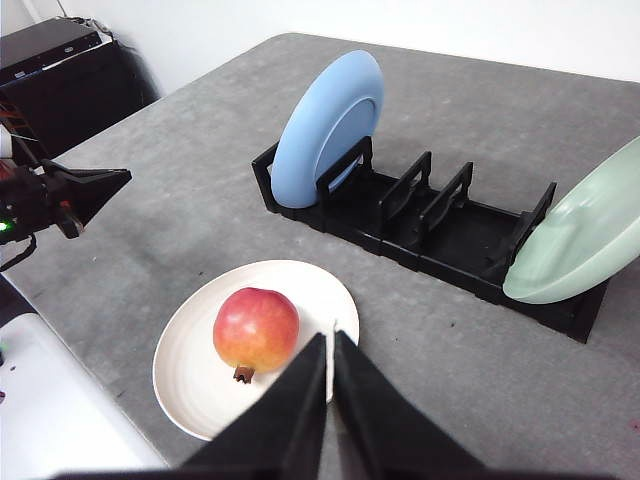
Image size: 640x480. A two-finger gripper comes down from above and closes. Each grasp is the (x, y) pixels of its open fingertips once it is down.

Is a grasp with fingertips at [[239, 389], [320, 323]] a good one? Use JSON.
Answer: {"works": false, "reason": "slips"}

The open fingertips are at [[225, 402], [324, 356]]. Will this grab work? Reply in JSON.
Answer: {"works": false, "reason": "misses"}

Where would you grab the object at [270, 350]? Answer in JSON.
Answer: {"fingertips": [[209, 346], [299, 305]]}

